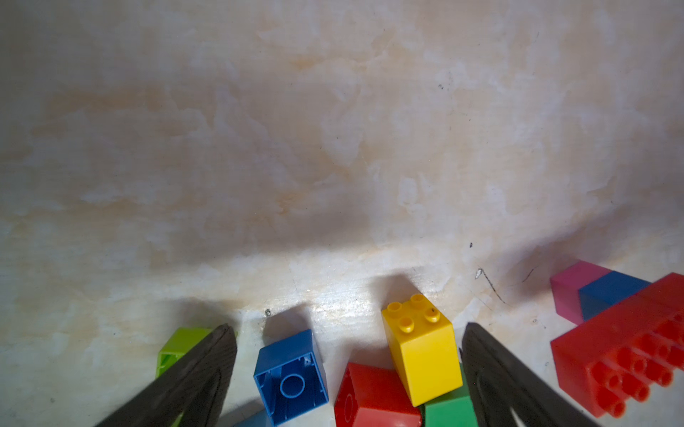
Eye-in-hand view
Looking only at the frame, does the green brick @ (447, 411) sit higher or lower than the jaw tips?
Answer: Lower.
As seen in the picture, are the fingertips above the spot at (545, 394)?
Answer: Yes.
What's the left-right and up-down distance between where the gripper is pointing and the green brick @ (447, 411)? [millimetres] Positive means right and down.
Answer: 59, 73
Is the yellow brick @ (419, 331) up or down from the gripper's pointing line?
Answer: down
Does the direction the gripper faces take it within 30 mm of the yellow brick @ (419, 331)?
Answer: No.
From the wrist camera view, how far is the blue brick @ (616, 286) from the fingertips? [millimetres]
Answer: 188
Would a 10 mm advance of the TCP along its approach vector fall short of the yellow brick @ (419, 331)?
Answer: Yes.
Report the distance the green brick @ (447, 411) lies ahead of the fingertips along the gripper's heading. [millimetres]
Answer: 10
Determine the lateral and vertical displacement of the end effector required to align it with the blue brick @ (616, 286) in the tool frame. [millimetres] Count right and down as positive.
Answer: 178, 28
